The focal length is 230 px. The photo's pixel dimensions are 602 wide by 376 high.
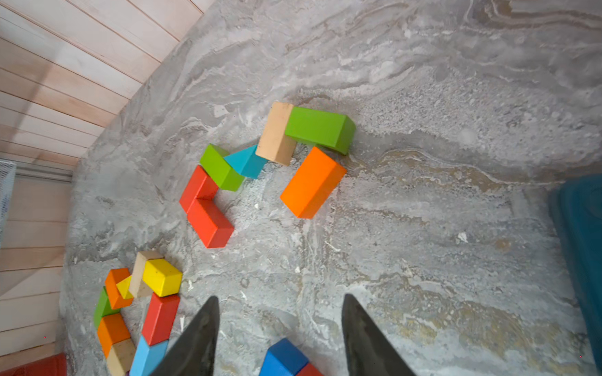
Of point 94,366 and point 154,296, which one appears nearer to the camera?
point 154,296

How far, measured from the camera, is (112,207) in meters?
0.490

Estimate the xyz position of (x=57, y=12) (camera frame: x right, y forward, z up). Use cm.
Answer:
(-41.7, 34.5, 28.0)

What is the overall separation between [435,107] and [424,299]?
0.471ft

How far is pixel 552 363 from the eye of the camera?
152 mm

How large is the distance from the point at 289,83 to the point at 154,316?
0.343 m

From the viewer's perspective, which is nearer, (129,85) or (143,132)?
(143,132)

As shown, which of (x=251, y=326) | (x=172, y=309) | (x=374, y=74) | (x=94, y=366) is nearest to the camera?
(x=374, y=74)

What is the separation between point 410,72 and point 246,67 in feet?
0.731

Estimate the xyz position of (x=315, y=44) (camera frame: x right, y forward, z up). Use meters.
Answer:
(0.016, 0.268, 0.159)

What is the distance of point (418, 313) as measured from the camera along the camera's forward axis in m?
0.187

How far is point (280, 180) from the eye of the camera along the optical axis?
0.267 m

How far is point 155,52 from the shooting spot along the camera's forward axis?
44.7cm

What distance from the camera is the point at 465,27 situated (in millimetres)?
196

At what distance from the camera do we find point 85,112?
526mm

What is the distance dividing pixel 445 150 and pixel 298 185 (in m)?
0.123

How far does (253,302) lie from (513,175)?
25.7 cm

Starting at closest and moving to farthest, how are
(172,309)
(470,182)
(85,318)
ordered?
(470,182) < (172,309) < (85,318)

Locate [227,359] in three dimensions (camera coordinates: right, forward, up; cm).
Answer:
(-8.7, 26.9, -18.6)

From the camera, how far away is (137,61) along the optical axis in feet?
1.488

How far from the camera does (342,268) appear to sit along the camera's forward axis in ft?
0.717

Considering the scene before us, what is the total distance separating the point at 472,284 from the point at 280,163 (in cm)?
18.5
